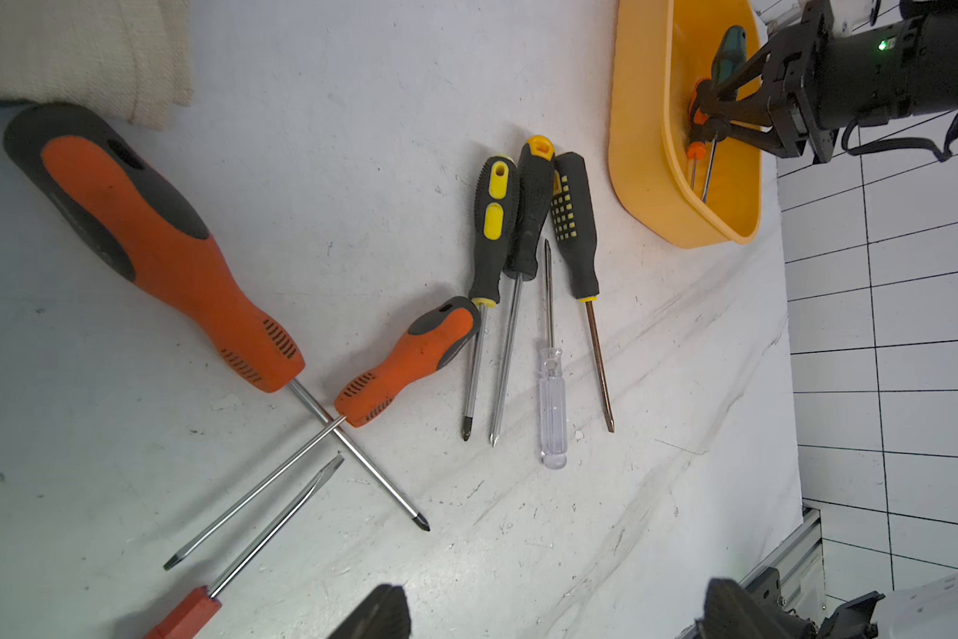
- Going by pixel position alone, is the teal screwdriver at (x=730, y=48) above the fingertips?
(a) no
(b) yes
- b
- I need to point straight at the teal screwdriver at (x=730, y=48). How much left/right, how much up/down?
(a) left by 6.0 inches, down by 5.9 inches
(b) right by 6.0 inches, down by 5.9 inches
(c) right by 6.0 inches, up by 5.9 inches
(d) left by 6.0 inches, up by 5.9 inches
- c
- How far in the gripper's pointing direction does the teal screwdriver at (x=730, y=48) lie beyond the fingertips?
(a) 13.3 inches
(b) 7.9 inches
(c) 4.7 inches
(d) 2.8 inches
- a
